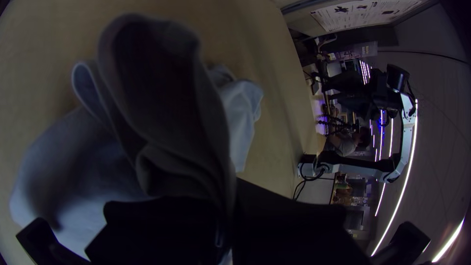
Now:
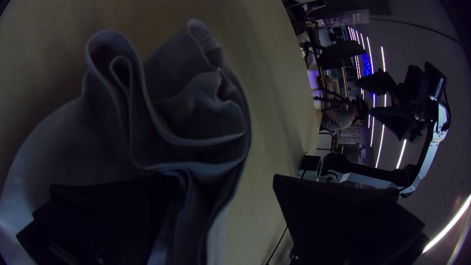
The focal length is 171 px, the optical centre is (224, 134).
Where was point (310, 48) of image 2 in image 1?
[317, 77]
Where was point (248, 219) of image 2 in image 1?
[261, 174]
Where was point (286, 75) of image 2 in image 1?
[290, 89]
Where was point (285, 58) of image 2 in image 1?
[290, 78]
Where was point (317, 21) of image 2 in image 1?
[329, 55]
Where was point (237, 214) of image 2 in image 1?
[254, 164]
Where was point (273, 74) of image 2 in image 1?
[280, 86]
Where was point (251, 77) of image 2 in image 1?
[266, 83]
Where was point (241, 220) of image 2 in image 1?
[256, 171]
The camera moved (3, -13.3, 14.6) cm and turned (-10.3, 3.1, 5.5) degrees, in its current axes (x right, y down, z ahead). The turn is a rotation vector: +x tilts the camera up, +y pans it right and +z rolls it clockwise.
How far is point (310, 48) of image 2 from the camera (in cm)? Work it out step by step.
In image 1: (317, 77)
Lens distortion: too large to triangulate
Estimated depth ≈ 102.9 cm
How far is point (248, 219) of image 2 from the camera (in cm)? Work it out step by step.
In image 1: (261, 174)
Lens distortion: too large to triangulate
Estimated depth ≈ 26.9 cm
